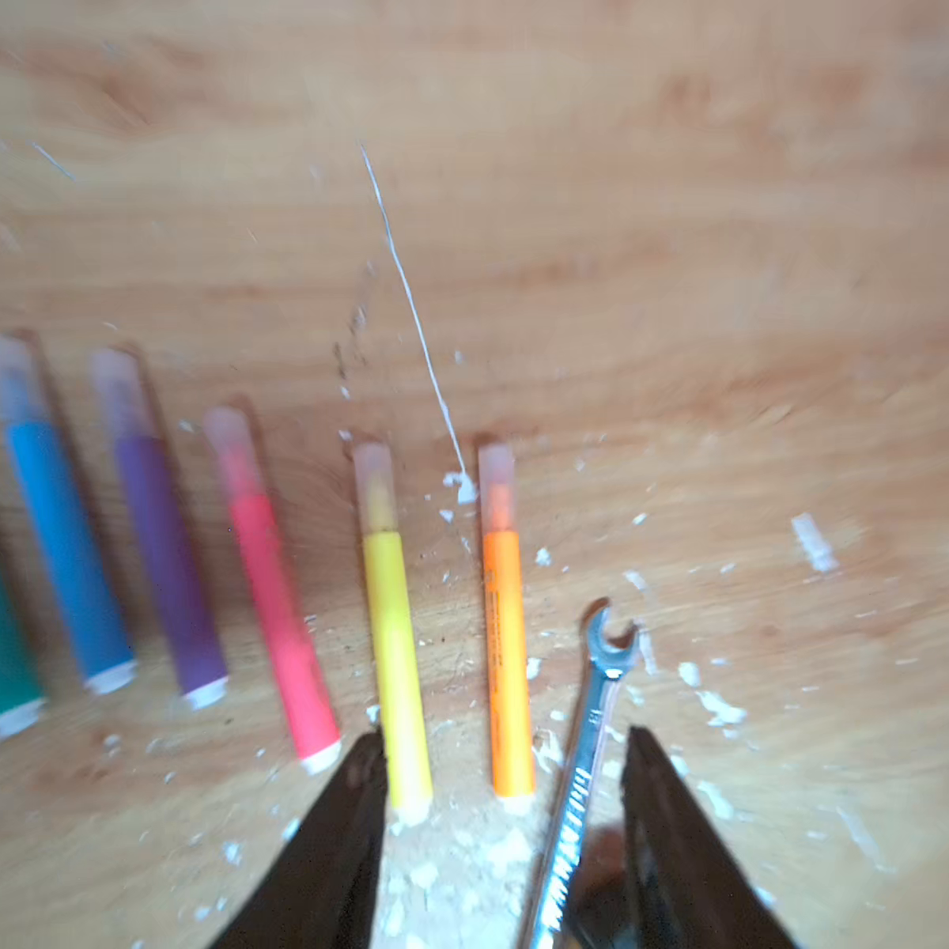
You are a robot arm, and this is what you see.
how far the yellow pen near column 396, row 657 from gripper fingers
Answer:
About 11.9 cm.
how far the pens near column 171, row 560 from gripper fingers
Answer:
About 16.2 cm.
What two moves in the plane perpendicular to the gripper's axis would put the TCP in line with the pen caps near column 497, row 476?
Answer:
Right by 0.5 cm / down by 2.5 cm.
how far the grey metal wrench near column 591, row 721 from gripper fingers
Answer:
About 14.0 cm.
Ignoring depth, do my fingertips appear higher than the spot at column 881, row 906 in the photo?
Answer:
Yes.
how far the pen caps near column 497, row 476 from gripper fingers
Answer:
About 14.8 cm.
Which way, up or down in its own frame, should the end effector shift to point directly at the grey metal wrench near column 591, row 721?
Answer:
Down.
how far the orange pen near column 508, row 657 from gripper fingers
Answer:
About 12.3 cm.
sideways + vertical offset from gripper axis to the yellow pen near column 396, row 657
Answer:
Left by 3.5 cm / down by 6.9 cm.
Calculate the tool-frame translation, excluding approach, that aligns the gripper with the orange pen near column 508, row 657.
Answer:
Right by 0.8 cm / down by 7.6 cm.
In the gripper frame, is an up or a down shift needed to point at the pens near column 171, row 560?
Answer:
Down.
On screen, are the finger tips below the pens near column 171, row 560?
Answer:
Yes.
